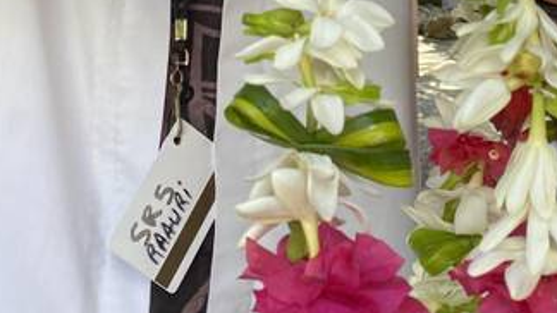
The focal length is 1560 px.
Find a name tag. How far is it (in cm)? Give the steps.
Position in the image: (169, 210)
Edge pixels: (146, 277), (196, 129)
Span in pixels = sqrt((196 - 146)^2 + (277 - 129)^2) = 156 px
True span ≈ 9.0 cm
Distance = focal length * true span / span in pixels = 1560 * 9.0 / 156 = 90.0 cm
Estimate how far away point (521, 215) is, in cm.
68.7
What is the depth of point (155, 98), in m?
0.91
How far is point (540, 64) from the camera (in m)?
0.69
